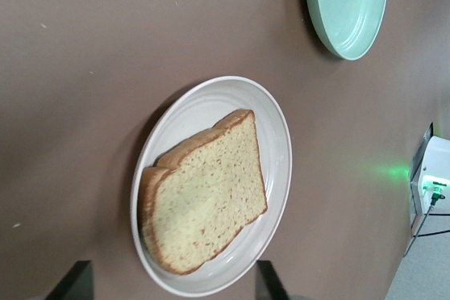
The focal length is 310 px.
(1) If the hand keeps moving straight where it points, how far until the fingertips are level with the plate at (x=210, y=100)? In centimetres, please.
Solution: roughly 11.5 cm
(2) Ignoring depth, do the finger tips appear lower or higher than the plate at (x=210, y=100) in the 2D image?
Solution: lower
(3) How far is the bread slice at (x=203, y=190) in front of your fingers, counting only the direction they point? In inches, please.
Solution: roughly 3.9 in
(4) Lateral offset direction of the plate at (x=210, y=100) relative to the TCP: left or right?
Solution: right
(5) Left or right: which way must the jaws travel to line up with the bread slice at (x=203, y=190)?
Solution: right
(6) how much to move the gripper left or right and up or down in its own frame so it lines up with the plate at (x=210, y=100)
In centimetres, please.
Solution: right: 2.4 cm, up: 9.7 cm
